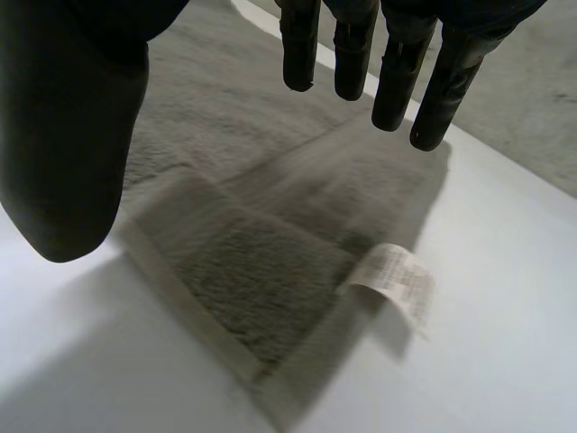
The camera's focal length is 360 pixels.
Input: Report the depth value at the point at 574,190.
Output: The depth is 54.3 centimetres.
Input: Looking at this photo, what's the depth of the point at 242,26?
Output: Around 52.3 centimetres.
Input: Tell me if the point at 469,133 is beyond 27 centimetres from the camera. Reply YES or NO.
Output: YES.
Input: At what distance from the camera does the point at 487,114 appear?
Output: Approximately 56.1 centimetres.
Input: Looking at this photo, what's the depth of the point at 479,152?
Output: Roughly 52.3 centimetres from the viewpoint.
Input: Measure how far the point at 487,114 and the point at 574,190 are from each other.
Output: 17.7 centimetres
